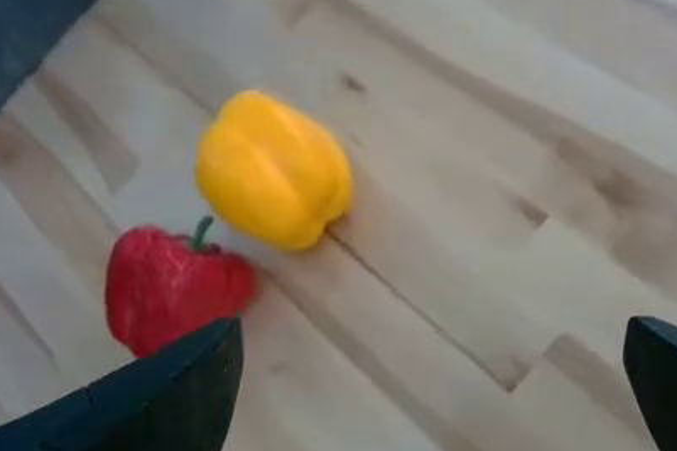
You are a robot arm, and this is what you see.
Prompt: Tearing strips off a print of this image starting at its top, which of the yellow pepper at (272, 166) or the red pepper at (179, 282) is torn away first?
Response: the yellow pepper

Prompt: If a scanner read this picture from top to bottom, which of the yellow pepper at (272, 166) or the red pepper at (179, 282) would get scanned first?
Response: the yellow pepper

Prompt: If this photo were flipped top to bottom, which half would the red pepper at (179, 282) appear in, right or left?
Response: left

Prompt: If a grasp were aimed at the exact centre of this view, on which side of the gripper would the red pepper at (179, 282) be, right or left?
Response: left

